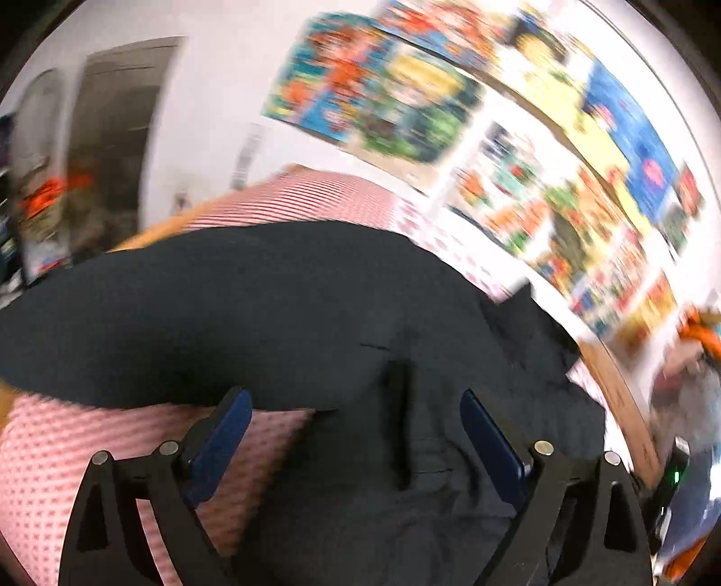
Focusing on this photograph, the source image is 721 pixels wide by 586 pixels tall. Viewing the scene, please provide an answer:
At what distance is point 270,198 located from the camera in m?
0.32

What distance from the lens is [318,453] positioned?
0.15 metres

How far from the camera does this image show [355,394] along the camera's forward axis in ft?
0.62

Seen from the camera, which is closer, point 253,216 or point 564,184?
point 253,216

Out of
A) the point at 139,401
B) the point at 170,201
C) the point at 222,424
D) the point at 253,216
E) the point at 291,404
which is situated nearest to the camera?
the point at 222,424

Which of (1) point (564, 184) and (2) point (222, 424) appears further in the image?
(1) point (564, 184)

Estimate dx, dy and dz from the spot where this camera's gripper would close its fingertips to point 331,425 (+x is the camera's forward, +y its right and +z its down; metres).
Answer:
(0.041, -0.016, 0.037)

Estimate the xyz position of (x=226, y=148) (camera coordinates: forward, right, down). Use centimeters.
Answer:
(59.1, -34.5, -44.3)

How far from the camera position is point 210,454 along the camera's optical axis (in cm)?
7.3

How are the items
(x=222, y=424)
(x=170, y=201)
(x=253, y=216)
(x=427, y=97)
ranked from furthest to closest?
(x=170, y=201) > (x=427, y=97) > (x=253, y=216) > (x=222, y=424)

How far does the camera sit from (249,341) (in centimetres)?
15.8

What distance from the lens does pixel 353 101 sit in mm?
515

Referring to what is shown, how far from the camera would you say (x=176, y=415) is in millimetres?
127

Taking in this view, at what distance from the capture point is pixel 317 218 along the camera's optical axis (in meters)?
0.32

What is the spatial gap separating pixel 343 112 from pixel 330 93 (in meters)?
0.06

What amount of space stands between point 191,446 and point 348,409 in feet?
0.41

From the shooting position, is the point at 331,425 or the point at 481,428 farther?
the point at 331,425

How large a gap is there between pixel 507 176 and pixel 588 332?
2.235 feet

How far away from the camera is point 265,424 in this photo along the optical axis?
157 mm

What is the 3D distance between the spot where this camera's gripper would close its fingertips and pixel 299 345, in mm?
58

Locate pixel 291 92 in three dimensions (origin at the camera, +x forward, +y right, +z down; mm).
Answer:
(506, -156, -536)

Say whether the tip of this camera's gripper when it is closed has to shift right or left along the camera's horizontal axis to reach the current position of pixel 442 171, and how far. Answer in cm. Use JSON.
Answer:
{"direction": "right", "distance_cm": 21.0}

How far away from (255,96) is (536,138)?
0.72 m

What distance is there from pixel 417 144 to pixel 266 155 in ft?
1.23

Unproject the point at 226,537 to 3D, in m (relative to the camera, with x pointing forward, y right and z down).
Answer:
(0.099, -0.067, 0.116)

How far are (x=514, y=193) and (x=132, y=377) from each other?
2.608 feet

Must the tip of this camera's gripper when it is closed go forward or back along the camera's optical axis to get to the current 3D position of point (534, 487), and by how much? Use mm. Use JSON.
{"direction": "back", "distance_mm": 77}
